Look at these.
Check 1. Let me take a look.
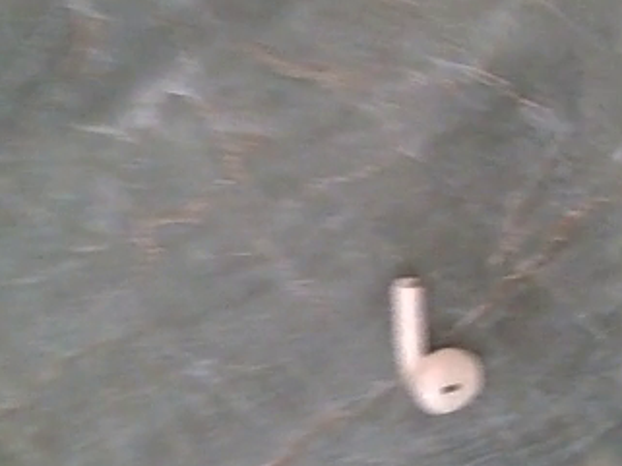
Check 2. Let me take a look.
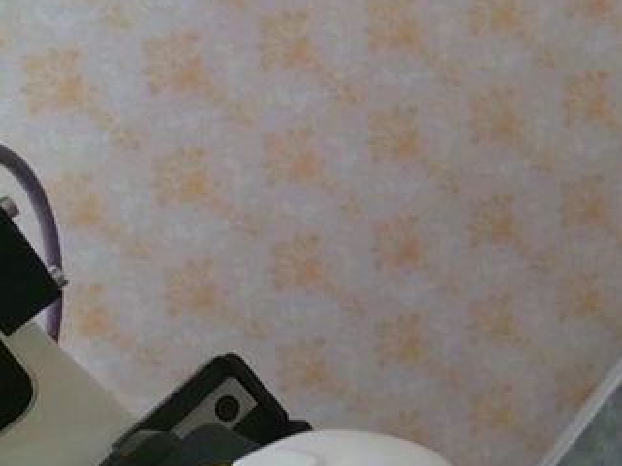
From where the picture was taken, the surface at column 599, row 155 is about 721 millimetres away.
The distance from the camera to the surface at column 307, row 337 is 689 millimetres.
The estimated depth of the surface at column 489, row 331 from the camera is 723 millimetres.
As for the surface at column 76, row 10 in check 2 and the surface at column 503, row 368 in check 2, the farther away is the surface at column 503, row 368 in check 2.
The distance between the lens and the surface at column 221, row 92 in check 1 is 186 millimetres.
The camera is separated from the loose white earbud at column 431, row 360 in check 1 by 177 millimetres.
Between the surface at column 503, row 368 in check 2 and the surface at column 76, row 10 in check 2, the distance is 494 millimetres.
